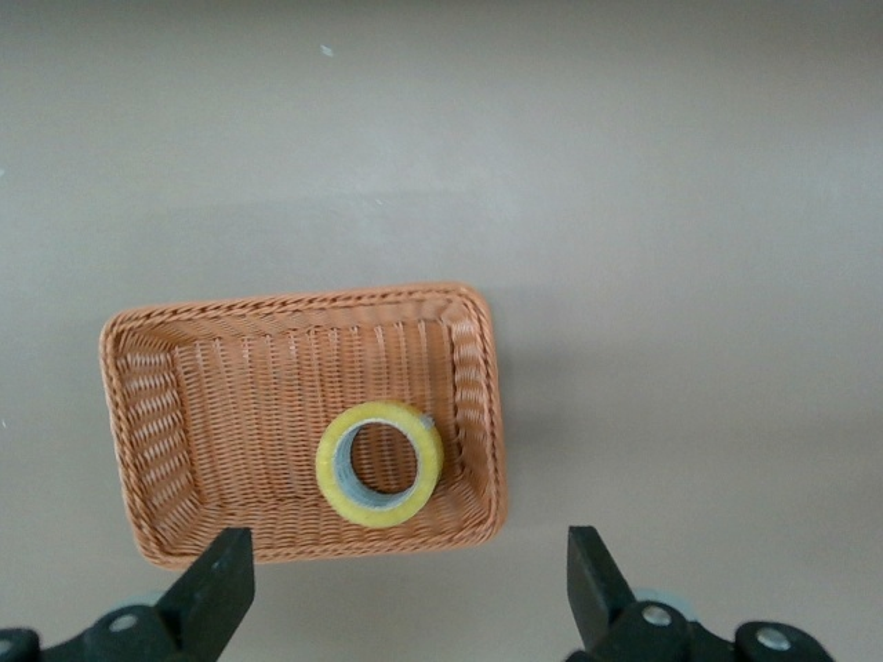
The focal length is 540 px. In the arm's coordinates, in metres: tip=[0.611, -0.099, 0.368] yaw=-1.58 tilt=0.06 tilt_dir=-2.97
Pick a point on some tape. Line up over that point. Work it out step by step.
Tape: at (380, 465)
Going straight down, the gripper lands at: (431, 345)
Gap right in the image ≈ -0.054 m
Gap up in the image ≈ -0.122 m
Image right, in the arm's axes = (cos(yaw), sin(yaw)) = (cos(-1.58), sin(-1.58)) = (-0.009, -1.000)
Image up, in the arm's axes = (-sin(yaw), cos(yaw)) = (1.000, -0.009)
Move = gap right × image right + gap up × image up = -0.054 × (-0.009, -1.000) + (-0.122) × (1.000, -0.009) = (-0.122, 0.055) m
Target = tip + move = (0.611, -0.099) + (-0.122, 0.055) = (0.489, -0.044) m
Distance to move = √((-0.122)² + 0.055²) = 0.134 m
Lined up to begin with (within 0.02 m)? 0.134 ≥ 0.02, so no
